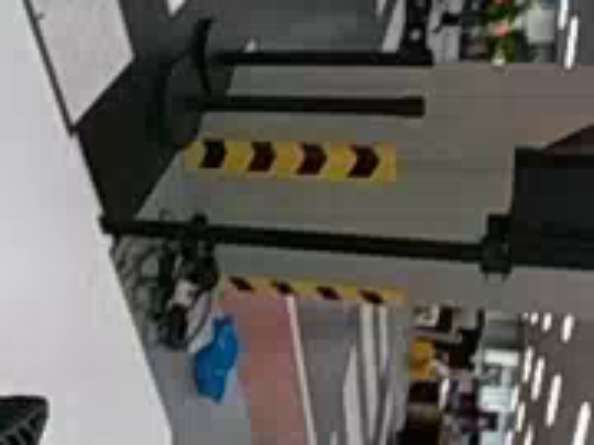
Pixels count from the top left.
Q: How far does the surface at (364, 295) sit from the surface at (255, 344)? Use meters.
A: The distance from the surface at (255, 344) to the surface at (364, 295) is 1.00 metres.
Q: The surface at (252, 232) is how far from the camera? Use meters.
A: The camera depth at the surface at (252, 232) is 1.82 metres.
Q: What's the as-the-crow-flies distance from the surface at (311, 196) to the surface at (166, 275)? Use meters.
A: Measured in 3D, the distance from the surface at (311, 196) to the surface at (166, 275) is 0.60 metres.
